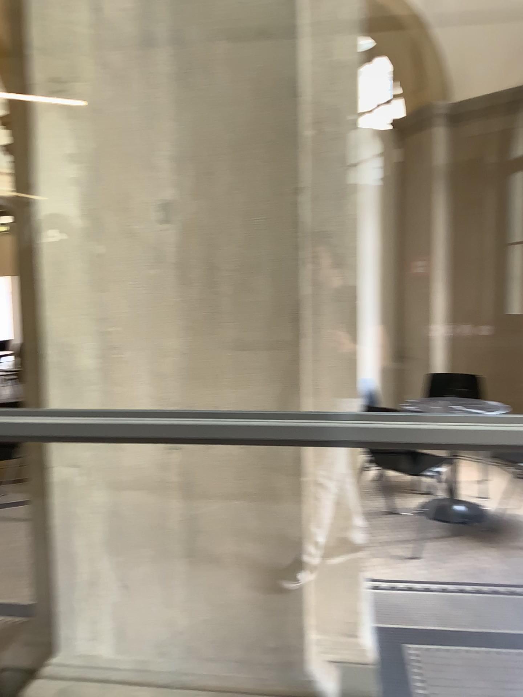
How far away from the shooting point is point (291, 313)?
175 centimetres

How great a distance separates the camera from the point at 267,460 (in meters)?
1.79

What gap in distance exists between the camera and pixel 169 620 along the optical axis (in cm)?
187

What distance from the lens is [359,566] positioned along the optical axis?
1.98 meters

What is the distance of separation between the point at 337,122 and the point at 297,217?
380 millimetres

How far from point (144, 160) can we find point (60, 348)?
645mm

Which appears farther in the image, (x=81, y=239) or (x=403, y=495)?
(x=403, y=495)

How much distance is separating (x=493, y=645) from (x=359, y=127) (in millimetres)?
2113

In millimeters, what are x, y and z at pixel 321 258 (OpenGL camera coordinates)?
(191, 285, -1877)

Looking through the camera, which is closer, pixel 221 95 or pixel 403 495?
pixel 221 95

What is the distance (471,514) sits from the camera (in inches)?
146

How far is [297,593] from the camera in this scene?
1816mm

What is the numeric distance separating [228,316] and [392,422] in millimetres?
648

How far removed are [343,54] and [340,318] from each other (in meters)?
0.84

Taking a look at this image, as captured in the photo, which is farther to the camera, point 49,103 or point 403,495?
point 403,495

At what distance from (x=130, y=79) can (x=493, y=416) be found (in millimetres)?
1400

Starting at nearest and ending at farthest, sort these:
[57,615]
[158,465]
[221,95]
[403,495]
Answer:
1. [221,95]
2. [158,465]
3. [57,615]
4. [403,495]

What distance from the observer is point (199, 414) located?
4.58 ft

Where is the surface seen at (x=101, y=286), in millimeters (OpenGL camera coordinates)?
(-506, 190, -1810)

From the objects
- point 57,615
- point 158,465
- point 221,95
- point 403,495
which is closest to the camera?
point 221,95

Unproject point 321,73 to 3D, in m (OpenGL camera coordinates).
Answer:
(0.19, 0.87, -1.84)

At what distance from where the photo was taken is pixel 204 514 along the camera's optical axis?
6.01ft

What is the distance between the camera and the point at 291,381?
1.77 meters
